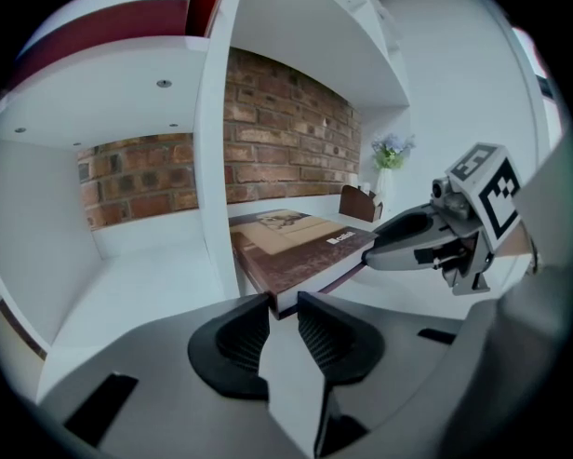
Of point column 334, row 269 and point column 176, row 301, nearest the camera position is point column 334, row 269.
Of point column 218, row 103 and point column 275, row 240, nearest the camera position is point column 218, row 103.
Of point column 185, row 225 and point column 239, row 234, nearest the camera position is point column 239, row 234.
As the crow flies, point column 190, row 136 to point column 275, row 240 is 35 centimeters.
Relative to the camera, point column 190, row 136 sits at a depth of 27 centimeters.
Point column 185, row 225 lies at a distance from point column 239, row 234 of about 20 centimeters.
